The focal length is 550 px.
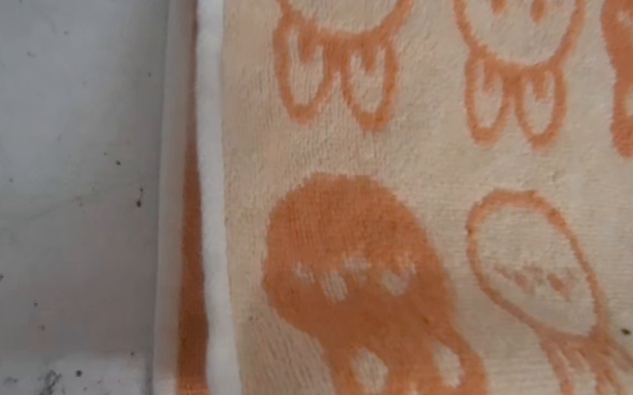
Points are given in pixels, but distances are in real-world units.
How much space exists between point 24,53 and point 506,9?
5.29 inches

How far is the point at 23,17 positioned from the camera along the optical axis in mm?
118

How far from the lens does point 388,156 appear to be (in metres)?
0.15

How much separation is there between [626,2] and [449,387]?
136 millimetres

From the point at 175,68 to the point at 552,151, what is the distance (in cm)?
11.8

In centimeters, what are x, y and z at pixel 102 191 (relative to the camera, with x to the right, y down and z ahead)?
(-5.2, -0.1, 12.6)

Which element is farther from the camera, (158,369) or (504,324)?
(504,324)

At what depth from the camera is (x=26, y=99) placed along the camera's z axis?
118 millimetres

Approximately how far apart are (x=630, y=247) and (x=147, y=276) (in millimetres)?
155

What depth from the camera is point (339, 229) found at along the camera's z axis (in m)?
0.15

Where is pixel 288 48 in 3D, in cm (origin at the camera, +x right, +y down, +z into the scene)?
(-0.8, -3.6, 14.3)

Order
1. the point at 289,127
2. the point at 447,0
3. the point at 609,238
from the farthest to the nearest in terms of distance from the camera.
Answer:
the point at 609,238 → the point at 447,0 → the point at 289,127

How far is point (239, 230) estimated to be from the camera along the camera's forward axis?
0.442ft

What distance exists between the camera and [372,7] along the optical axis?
153 mm

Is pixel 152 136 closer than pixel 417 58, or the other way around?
pixel 152 136

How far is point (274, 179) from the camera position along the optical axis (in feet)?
0.46

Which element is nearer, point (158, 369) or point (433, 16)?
point (158, 369)

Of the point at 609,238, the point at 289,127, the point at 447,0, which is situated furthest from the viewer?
the point at 609,238

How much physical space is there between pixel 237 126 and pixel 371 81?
0.130 feet

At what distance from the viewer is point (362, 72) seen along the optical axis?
5.97 inches

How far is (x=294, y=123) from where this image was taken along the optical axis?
143 mm

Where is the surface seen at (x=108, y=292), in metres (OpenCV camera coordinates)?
(-0.051, 0.022, 0.127)

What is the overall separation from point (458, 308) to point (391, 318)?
0.072 ft
